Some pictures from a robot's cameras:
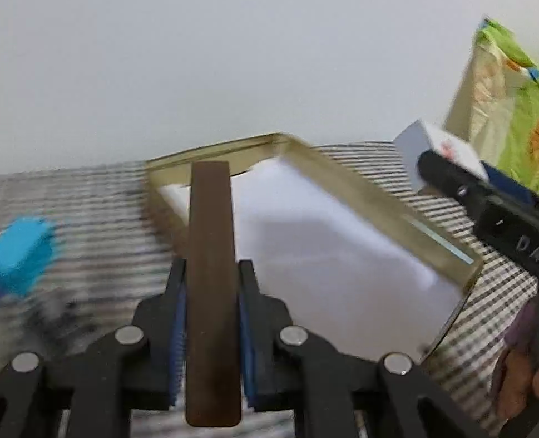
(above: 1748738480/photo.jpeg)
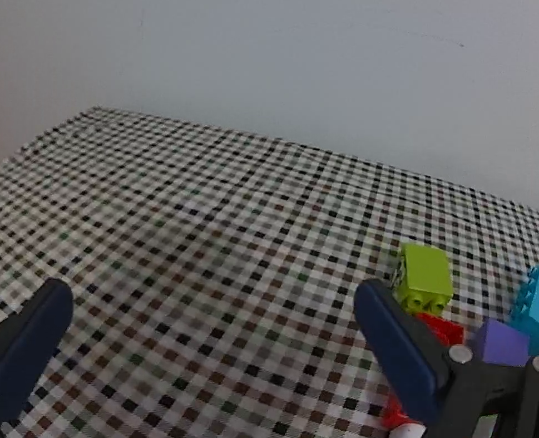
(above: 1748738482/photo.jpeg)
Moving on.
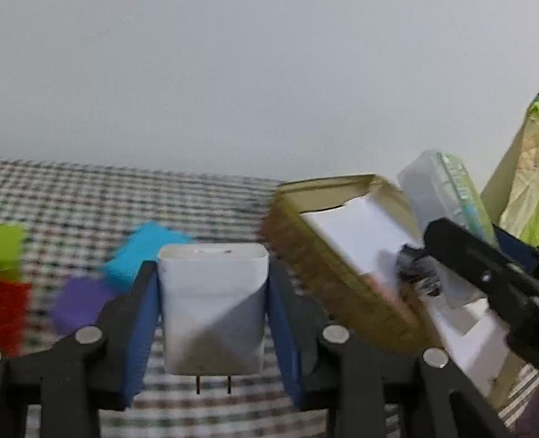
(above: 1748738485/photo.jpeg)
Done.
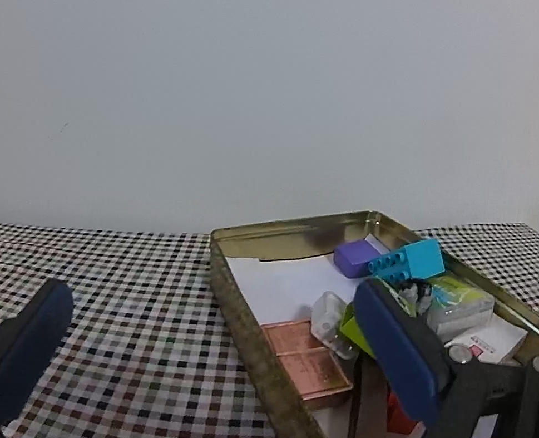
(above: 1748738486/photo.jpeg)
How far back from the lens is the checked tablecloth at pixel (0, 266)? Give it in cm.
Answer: 32.8 centimeters or so.
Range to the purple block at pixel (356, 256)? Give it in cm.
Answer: 36.4 centimeters from the camera.
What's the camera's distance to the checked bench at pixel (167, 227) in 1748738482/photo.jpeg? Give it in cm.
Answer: Its depth is about 26.0 centimeters.
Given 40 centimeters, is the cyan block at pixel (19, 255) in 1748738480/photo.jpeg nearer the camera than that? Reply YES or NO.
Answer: YES
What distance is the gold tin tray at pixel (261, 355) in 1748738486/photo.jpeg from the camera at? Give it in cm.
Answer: Depth: 22.0 centimeters.
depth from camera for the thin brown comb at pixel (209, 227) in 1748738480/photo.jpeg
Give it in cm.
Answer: That's 12.8 centimeters.
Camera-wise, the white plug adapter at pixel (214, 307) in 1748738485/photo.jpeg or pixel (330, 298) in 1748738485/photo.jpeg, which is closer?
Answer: The white plug adapter at pixel (214, 307) in 1748738485/photo.jpeg is in front.
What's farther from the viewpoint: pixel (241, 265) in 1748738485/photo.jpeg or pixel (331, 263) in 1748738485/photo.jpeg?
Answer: Pixel (331, 263) in 1748738485/photo.jpeg, it's more distant.
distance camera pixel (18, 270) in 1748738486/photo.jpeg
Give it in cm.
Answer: About 33.0 centimeters from the camera.
